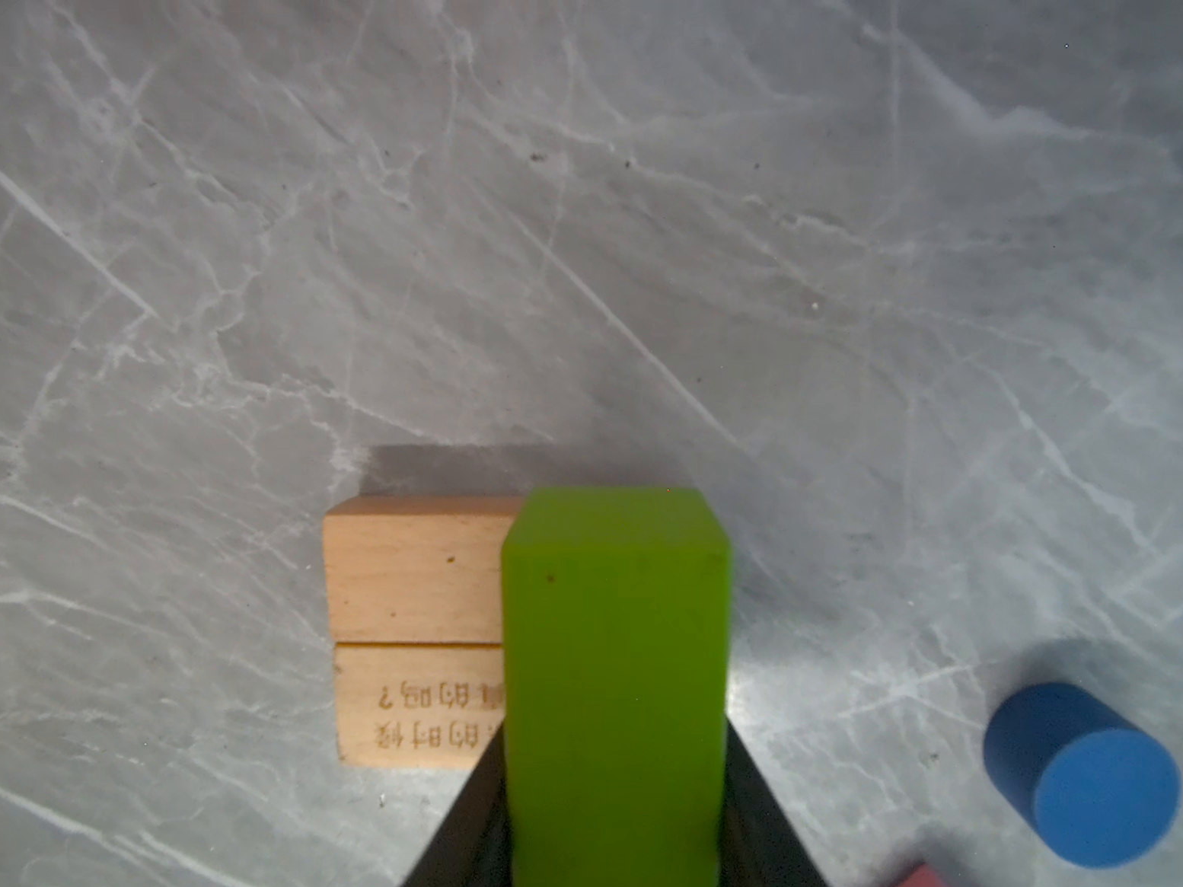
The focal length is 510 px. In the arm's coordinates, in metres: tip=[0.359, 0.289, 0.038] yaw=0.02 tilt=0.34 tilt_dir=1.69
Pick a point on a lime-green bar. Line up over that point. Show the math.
Lime-green bar: at (617, 559)
Spot straight below the gripper: (609, 735)
Gap right in the image ≈ 0.002 m
Gap up in the image ≈ 0.039 m
Image right, in the arm's axes = (cos(yaw), sin(yaw)) = (cos(0.02), sin(0.02)) = (1.000, 0.020)
Image up, in the arm's axes = (-sin(yaw), cos(yaw)) = (-0.020, 1.000)
Move = gap right × image right + gap up × image up = 0.002 × (1.000, 0.020) + 0.039 × (-0.020, 1.000) = (0.001, 0.039) m
Goal = tip + move = (0.359, 0.289) + (0.001, 0.039) = (0.360, 0.328) m
Length of the move = √(0.001² + 0.039²) = 0.039 m
Lined up before moving (within 0.02 m)? 0.039 ≥ 0.02, so no
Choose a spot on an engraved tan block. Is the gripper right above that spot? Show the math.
Engraved tan block: at (419, 696)
Spot straight below the gripper: (609, 735)
Gap right in the image ≈ -0.038 m
Gap up in the image ≈ 0.002 m
Image right, in the arm's axes = (cos(yaw), sin(yaw)) = (cos(0.02), sin(0.02)) = (1.000, 0.020)
Image up, in the arm's axes = (-sin(yaw), cos(yaw)) = (-0.020, 1.000)
Move = gap right × image right + gap up × image up = -0.038 × (1.000, 0.020) + 0.002 × (-0.020, 1.000) = (-0.038, 0.001) m
Goal = tip + move = (0.359, 0.289) + (-0.038, 0.001) = (0.321, 0.290) m
Length of the move = √((-0.038)² + 0.001²) = 0.038 m
Lined up (within 0.02 m)? 0.038 ≥ 0.02, so no
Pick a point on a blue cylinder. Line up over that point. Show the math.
Blue cylinder: at (1079, 769)
Spot straight below the gripper: (609, 735)
Gap right in the image ≈ 0.095 m
Gap up in the image ≈ -0.013 m
Image right, in the arm's axes = (cos(yaw), sin(yaw)) = (cos(0.02), sin(0.02)) = (1.000, 0.020)
Image up, in the arm's axes = (-sin(yaw), cos(yaw)) = (-0.020, 1.000)
Move = gap right × image right + gap up × image up = 0.095 × (1.000, 0.020) + (-0.013) × (-0.020, 1.000) = (0.095, -0.011) m
Goal = tip + move = (0.359, 0.289) + (0.095, -0.011) = (0.454, 0.278) m
Length of the move = √(0.095² + (-0.011)²) = 0.096 m
Lined up before moving (within 0.02 m)? 0.096 ≥ 0.02, so no
